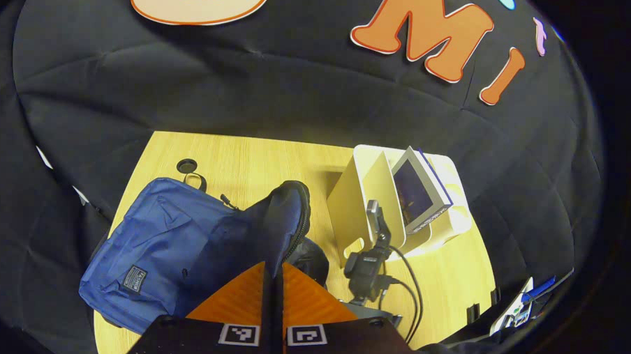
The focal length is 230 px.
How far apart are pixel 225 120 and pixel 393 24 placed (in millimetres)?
508

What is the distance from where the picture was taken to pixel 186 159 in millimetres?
537

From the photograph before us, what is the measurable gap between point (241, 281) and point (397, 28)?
528 millimetres

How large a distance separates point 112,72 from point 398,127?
814 millimetres

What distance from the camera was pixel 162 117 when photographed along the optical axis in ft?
1.601

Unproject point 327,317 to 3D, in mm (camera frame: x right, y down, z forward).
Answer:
(9, 68, 79)

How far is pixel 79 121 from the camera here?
324 millimetres

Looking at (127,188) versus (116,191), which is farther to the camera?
(116,191)

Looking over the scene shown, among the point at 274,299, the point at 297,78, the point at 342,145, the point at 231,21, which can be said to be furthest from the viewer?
the point at 342,145

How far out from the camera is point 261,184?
0.562 m

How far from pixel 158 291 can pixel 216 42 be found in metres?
0.517

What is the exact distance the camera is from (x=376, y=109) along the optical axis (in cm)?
59.1

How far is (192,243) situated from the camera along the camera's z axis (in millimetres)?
303

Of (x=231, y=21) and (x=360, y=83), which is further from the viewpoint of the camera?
(x=360, y=83)

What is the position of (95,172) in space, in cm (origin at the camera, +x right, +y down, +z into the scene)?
(-73.0, -1.3, 47.8)

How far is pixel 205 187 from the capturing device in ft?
1.640

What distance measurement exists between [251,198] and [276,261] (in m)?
0.418

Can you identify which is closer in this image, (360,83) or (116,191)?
(360,83)

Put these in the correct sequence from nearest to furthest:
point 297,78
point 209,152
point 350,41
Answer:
point 350,41, point 297,78, point 209,152

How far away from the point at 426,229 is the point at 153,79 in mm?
740

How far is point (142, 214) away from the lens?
0.277 m

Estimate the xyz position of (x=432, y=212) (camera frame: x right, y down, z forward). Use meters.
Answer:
(0.220, 0.074, 0.371)

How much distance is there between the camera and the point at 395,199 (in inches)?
18.28
